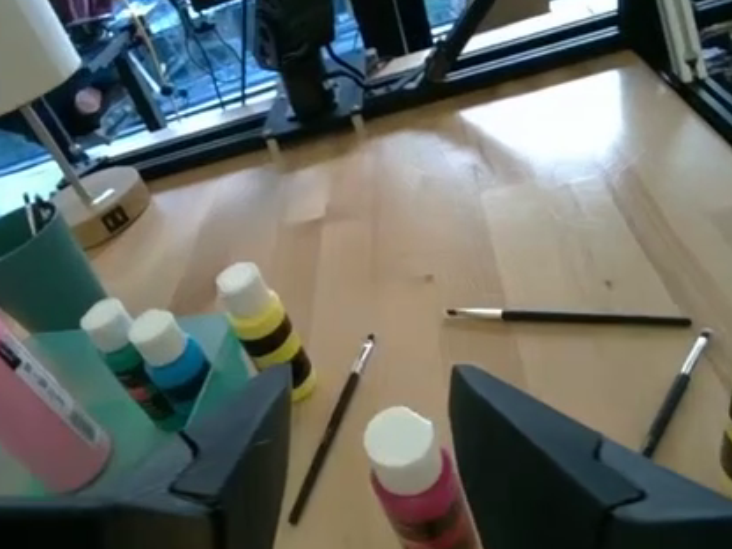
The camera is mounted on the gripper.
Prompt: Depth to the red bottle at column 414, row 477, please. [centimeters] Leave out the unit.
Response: 21.1

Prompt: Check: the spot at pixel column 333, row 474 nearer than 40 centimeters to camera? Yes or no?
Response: yes

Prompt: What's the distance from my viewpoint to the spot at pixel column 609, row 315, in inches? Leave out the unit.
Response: 14.1

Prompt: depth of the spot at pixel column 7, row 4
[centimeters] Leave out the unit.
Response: 50.2

